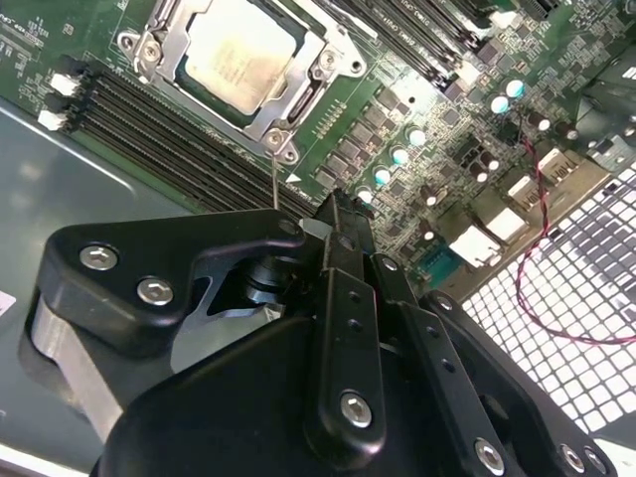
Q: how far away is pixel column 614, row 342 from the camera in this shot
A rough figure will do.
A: About 14cm.
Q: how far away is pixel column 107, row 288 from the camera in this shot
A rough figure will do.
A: About 6cm.
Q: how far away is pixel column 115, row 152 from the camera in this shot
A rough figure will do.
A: About 21cm.
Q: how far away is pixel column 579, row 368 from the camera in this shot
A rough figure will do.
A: About 14cm.
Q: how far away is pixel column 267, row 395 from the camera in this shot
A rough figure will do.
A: About 7cm.
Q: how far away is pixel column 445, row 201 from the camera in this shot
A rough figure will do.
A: About 22cm.
